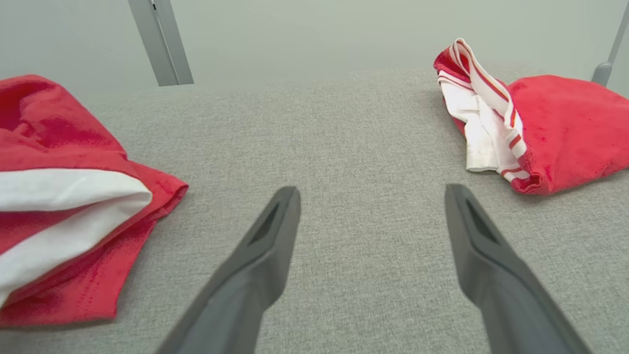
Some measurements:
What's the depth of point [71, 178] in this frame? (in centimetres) 20.7
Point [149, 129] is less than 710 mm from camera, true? yes
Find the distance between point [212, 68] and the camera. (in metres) 0.792
